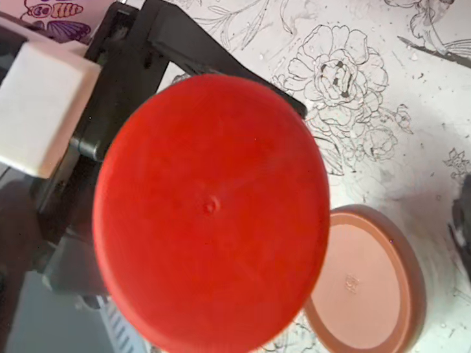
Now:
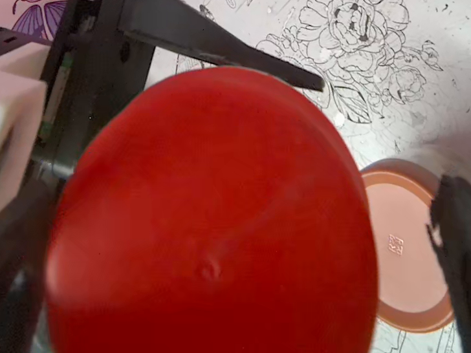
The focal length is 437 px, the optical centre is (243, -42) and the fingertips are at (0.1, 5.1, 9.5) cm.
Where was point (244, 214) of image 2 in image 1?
[240, 170]
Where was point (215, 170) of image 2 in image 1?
[222, 137]
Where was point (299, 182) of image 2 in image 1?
[282, 155]
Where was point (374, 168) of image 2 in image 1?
[341, 210]
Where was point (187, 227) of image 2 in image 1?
[200, 173]
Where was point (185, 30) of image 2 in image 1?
[201, 50]
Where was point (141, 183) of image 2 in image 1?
[170, 139]
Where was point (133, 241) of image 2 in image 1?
[161, 178]
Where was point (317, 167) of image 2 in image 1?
[296, 147]
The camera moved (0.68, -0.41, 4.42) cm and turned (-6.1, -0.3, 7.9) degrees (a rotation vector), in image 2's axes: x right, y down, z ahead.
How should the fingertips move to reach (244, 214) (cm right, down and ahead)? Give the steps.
Same point in image 1: (240, 170)
Lens distortion: small
Without the rotation = (240, 170) rotated by (6.1, 0.3, -7.9) degrees = (267, 114)
Shift in y = 114 - 214 = -100 px
Pixels from centre = 114 - (-42) = 156 px
Depth = (focal length * move down - pixels from centre * move ahead) / shift = (437 * (-0.41) - 156 * 4.42) / (-100) = (-179.17 - 689.52) / (-100) = -868.69 / (-100) = 8.7 cm
Right of the camera ≈ 0.0 cm
Down from the camera ≈ 4.8 cm
Offset = (right, down, depth) - fingertips = (0.0, 4.8, 8.7) - (0.1, 5.1, 9.5) = (-0.1, -0.3, -0.8) cm
If I closed now, would that point be between the fingertips? yes
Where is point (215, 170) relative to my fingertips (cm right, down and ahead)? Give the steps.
Same point in image 1: (222, 137)
Lens distortion: small
Without the rotation = (222, 137) rotated by (6.1, 0.3, -7.9) degrees = (246, 86)
Shift in y = 86 - 170 = -84 px
Pixels from centre = 86 - (-42) = 128 px
Depth = (focal length * move down - pixels from centre * move ahead) / shift = (437 * (-0.41) - 128 * 4.42) / (-84) = (-179.17 - 565.76) / (-84) = -744.93 / (-84) = 8.9 cm
Right of the camera ≈ -0.6 cm
Down from the camera ≈ 4.0 cm
Offset = (right, down, depth) - fingertips = (-0.6, 4.0, 8.9) - (0.1, 5.1, 9.5) = (-0.7, -1.1, -0.6) cm
If I closed now, would that point be between the fingertips? maybe
